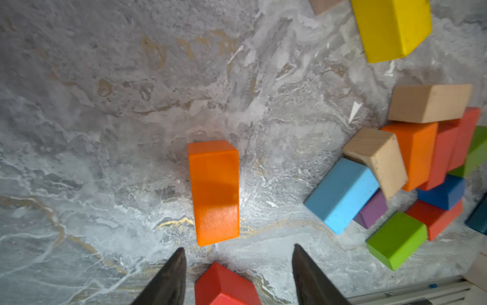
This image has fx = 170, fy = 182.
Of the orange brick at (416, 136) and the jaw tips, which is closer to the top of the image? the orange brick at (416, 136)
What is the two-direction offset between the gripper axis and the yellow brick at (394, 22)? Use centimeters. right by 10.4, up by 11.1
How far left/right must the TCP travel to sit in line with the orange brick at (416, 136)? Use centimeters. right by 15.3
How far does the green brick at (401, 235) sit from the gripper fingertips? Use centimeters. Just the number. 22.7
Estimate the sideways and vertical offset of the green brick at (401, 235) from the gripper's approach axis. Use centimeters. right by 19.5, down by 8.3
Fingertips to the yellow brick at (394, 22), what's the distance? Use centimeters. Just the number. 17.1
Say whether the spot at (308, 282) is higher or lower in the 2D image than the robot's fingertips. lower
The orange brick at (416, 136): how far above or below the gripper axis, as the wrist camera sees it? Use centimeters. up by 3.6
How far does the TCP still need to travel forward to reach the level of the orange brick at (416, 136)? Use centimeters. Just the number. 7.5
